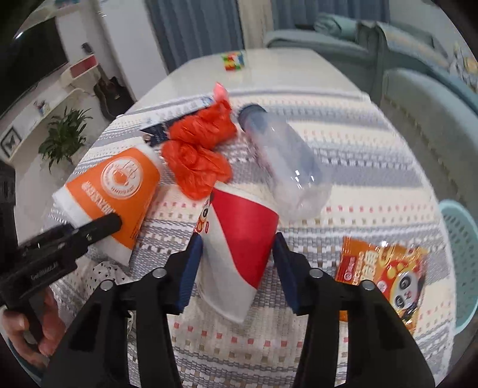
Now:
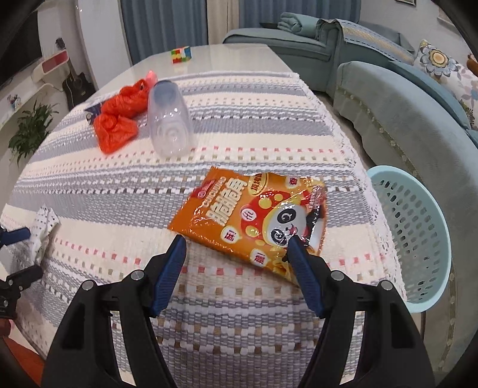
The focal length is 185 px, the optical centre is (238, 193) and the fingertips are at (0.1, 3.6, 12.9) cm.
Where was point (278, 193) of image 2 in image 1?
[400, 262]
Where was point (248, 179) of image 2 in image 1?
[378, 250]
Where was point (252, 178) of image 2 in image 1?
[382, 249]
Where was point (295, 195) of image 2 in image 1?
[410, 263]
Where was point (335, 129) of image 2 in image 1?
[422, 177]
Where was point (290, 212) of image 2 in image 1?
[407, 279]
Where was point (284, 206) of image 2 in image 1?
[403, 274]
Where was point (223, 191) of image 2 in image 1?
[363, 269]
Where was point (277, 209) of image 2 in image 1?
[399, 278]
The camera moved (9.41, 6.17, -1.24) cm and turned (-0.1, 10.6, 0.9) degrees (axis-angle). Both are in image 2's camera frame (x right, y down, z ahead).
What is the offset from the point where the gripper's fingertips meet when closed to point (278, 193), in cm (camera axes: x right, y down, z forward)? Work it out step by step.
Same point in image 1: (400, 262)
Lens distortion: too large to triangulate
Estimated depth ≈ 14.5 cm
Right of the camera = (x - centre x) · depth / focal length = (278 - 238) · 14.5 / 185 = 3.1 cm
Down from the camera = (y - centre y) · depth / focal length = (193 - 193) · 14.5 / 185 = 0.0 cm
From the fingertips = (right, down, depth) - fingertips = (3.1, 0.0, 14.5) - (0.1, 3.6, 12.9) = (3.0, -3.6, 1.6) cm
Is that point where the fingertips would close? no
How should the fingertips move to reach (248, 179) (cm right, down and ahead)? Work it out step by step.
Same point in image 1: (378, 250)
Lens distortion: too large to triangulate
Estimated depth ≈ 15.5 cm
Right of the camera = (x - centre x) · depth / focal length = (248 - 238) · 15.5 / 185 = 0.8 cm
Down from the camera = (y - centre y) · depth / focal length = (179 - 193) · 15.5 / 185 = -1.2 cm
From the fingertips = (right, down, depth) - fingertips = (0.8, -1.2, 15.5) - (0.1, 3.6, 12.9) = (0.7, -4.8, 2.6) cm
Is that point where the fingertips would close? no
